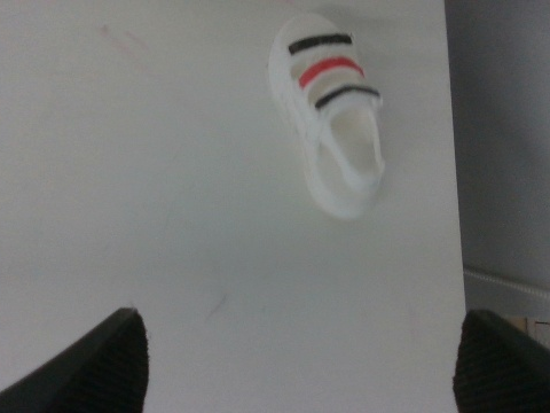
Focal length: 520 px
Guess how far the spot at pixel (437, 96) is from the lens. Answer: 35.8 centimeters
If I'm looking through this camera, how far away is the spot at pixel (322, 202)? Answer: 31.4 centimeters
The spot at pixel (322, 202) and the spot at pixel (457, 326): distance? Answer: 11.6 centimeters
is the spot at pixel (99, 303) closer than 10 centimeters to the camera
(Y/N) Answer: N
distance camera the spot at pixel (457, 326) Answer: 32.7 centimeters
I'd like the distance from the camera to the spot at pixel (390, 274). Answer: 32.8 centimeters
